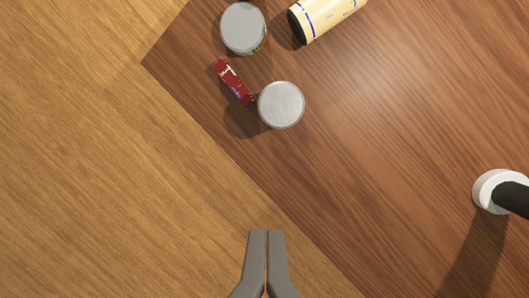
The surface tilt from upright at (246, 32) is 90 degrees.
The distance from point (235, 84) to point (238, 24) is 104 mm.
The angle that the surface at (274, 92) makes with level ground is 0 degrees.
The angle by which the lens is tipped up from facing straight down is 13 degrees.
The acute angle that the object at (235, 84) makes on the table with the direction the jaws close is 52 degrees.
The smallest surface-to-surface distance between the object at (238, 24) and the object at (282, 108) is 79 mm.
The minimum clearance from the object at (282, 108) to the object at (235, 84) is 20 mm.
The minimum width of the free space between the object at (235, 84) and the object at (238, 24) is 21 mm.
